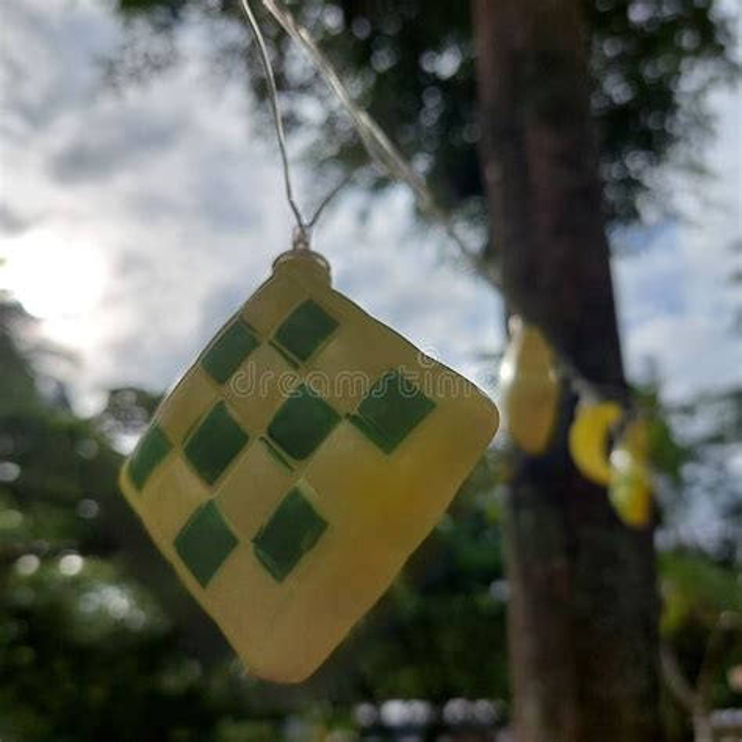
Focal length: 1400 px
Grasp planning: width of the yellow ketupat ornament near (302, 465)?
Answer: 5.0 cm
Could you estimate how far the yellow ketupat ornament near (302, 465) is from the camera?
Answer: 19.3 cm
